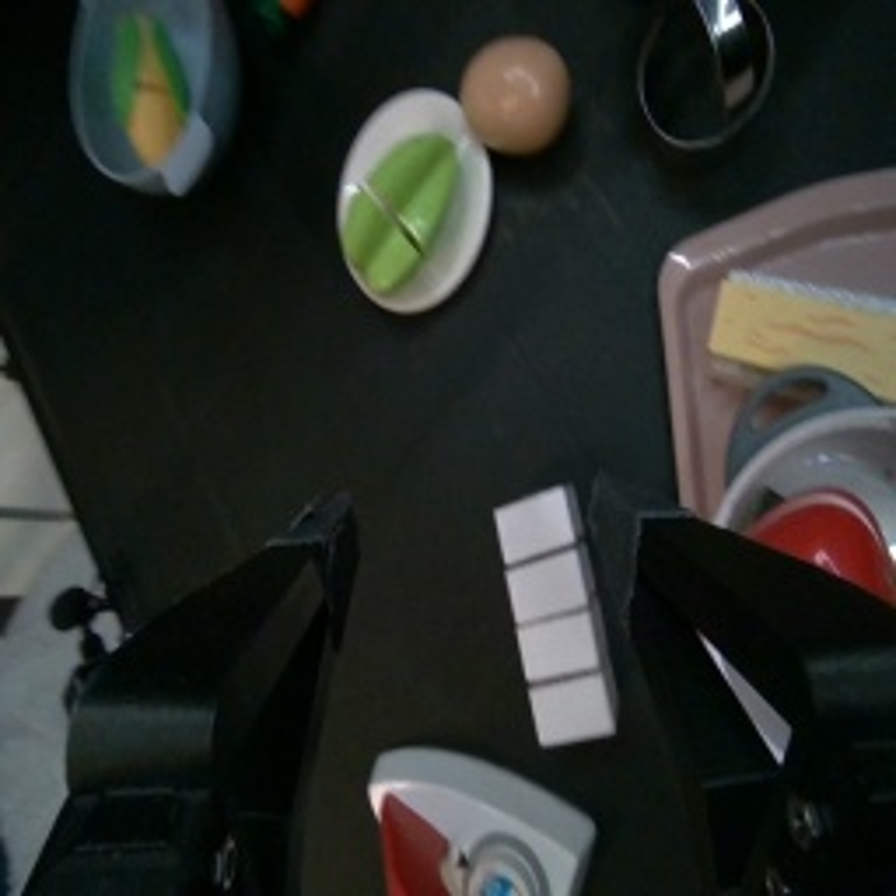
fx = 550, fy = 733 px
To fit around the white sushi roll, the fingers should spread 4.1 cm.
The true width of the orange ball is 6.2 cm.
